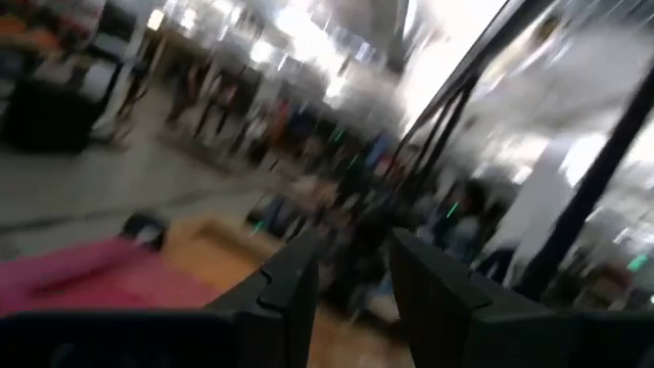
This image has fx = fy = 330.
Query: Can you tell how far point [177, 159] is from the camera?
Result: about 4.36 m
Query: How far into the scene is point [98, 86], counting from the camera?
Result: about 3.58 m
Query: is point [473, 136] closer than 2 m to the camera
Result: no
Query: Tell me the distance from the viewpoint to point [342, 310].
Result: about 0.76 m
